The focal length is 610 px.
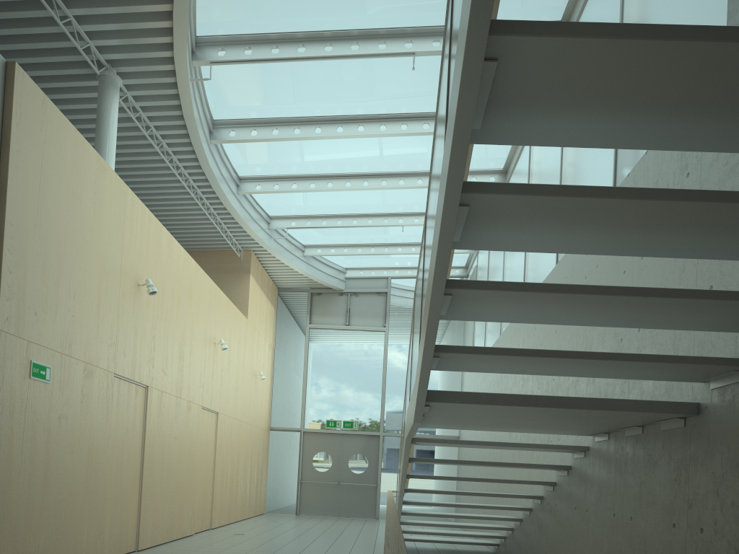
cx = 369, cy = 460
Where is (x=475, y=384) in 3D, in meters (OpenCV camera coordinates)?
(2.18, -1.58, 12.65)

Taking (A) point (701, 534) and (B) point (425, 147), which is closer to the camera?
(A) point (701, 534)

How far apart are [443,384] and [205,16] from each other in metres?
9.87

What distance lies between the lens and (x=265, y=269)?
45.6 ft

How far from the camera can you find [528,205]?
2.02 metres

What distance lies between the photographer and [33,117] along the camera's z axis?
495 cm

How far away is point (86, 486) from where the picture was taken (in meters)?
6.14

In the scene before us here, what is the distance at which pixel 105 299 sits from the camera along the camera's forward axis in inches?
249

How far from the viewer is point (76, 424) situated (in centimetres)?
587

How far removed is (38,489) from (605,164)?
5.62 metres

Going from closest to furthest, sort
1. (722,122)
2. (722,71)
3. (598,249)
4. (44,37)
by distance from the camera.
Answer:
(722,71)
(722,122)
(598,249)
(44,37)

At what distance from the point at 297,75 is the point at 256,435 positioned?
303 inches

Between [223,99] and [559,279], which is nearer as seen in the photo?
[559,279]

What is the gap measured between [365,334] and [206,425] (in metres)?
6.37

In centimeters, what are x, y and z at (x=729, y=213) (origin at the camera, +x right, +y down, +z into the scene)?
(117, -80, 199)

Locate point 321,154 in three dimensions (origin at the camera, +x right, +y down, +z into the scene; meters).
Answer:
(-0.75, -4.76, 9.54)

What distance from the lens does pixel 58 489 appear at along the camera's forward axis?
18.4 feet

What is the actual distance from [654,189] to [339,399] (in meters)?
13.5

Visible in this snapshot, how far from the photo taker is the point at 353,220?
1222cm

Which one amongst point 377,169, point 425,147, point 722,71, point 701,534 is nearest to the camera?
point 722,71

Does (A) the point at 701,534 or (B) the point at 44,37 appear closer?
(A) the point at 701,534

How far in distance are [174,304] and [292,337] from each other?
7214 millimetres

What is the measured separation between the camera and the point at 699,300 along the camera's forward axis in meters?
2.41
